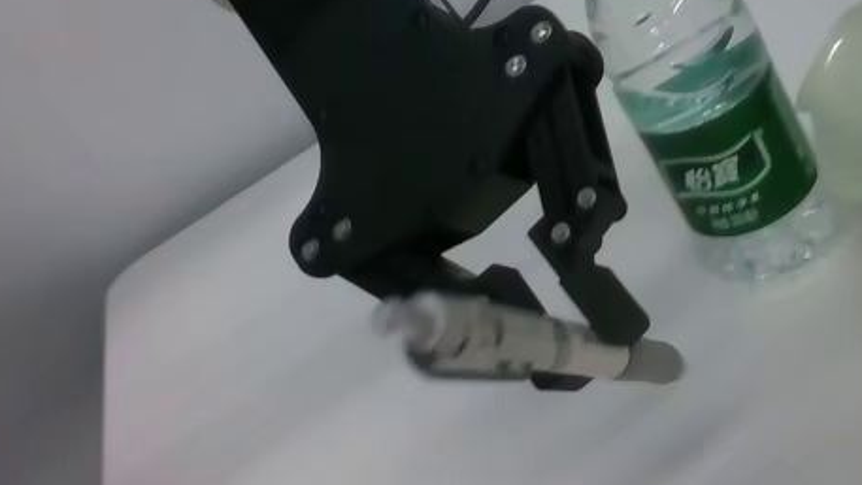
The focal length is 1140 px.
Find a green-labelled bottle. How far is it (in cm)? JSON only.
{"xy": [700, 108], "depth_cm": 41.4}
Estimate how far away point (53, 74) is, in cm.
74.6
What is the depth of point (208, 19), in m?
0.775
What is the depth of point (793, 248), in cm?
44.9
